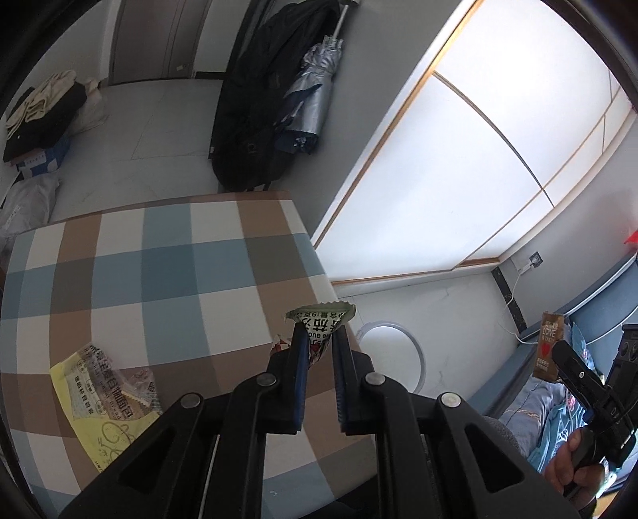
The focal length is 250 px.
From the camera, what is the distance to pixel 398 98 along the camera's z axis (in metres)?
0.23

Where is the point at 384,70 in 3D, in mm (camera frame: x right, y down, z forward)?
(88, -266, 234)

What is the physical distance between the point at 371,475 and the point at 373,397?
0.21 meters

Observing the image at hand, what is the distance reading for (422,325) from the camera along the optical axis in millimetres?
919

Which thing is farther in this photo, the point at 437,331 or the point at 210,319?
the point at 437,331

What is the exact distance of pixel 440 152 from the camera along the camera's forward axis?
1.118ft

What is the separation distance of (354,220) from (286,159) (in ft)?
0.62

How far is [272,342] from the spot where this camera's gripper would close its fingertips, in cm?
11.8

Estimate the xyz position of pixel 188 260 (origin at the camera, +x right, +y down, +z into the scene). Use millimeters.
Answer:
(-141, -13, 242)

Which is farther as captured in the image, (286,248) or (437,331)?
(437,331)

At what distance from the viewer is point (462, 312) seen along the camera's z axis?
3.497 ft

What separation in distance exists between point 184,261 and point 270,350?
13.3cm

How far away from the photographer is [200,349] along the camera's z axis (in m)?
0.20

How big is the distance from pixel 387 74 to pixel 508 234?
43.07 inches

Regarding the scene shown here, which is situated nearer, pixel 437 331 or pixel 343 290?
pixel 343 290

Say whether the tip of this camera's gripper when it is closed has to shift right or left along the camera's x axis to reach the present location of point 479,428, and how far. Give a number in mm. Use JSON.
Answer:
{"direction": "right", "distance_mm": 47}

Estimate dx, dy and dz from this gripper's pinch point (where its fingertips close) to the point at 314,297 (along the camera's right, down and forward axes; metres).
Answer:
(-0.004, -0.007, 0.148)

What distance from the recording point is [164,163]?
85.8cm

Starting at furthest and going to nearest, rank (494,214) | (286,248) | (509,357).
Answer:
(509,357) → (494,214) → (286,248)

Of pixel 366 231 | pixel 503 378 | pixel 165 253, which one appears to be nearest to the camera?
pixel 165 253

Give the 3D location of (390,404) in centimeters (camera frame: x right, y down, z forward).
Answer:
(2.1, 3.9, 6.4)

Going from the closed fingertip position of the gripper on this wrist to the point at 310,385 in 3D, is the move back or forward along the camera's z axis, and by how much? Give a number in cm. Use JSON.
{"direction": "forward", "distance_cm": 9.4}

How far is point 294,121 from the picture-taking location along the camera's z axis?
0.34 metres

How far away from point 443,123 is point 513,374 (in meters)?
0.94

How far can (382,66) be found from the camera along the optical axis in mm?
235

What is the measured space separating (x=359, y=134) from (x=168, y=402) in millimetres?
386

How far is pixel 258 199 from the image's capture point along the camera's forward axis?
326 mm
